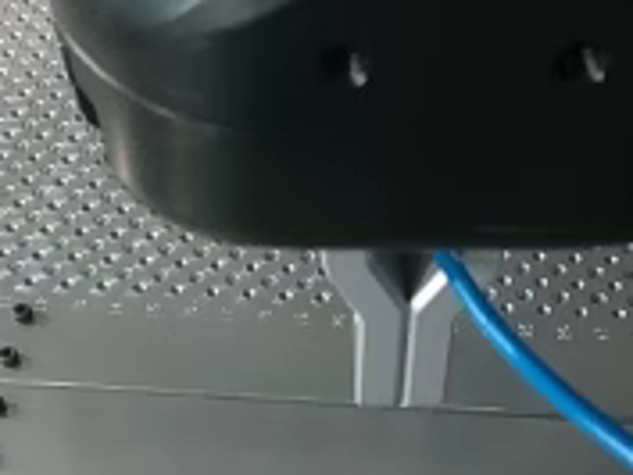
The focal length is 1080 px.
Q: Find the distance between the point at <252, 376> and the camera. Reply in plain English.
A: Relative to the camera, the point at <252, 376> sits at a depth of 550mm.
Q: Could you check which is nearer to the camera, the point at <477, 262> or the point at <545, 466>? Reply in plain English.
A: When the point at <477, 262> and the point at <545, 466> are compared by distance to the camera, the closer is the point at <545, 466>.
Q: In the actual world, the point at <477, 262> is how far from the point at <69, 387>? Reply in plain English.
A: The straight-line distance between the point at <477, 262> and the point at <69, 387> is 232mm.
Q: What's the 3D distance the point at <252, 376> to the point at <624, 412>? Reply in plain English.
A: The straight-line distance between the point at <252, 376> and the point at <624, 412> is 188mm.
